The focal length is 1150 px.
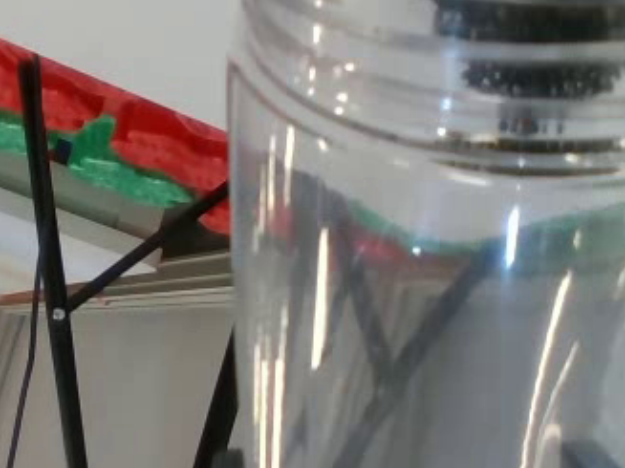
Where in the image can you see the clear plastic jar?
(484, 285)

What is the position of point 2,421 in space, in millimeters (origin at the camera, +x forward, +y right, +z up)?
(2665, -731, -443)

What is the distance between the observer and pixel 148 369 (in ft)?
6.382

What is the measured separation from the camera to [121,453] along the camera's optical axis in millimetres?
1936

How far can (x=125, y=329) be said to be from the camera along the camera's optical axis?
2104mm

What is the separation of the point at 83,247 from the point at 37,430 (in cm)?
124.9

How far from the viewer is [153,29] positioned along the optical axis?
594mm

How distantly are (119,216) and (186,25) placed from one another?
0.739 m

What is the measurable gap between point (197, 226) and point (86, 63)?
3.186ft

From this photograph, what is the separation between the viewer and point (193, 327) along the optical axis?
1.835 m

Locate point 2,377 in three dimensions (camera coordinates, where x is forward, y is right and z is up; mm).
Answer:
(2796, -766, -355)

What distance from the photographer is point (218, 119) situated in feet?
2.367

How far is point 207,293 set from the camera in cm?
162.9

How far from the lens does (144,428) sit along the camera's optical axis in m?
1.884

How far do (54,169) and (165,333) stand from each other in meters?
0.706
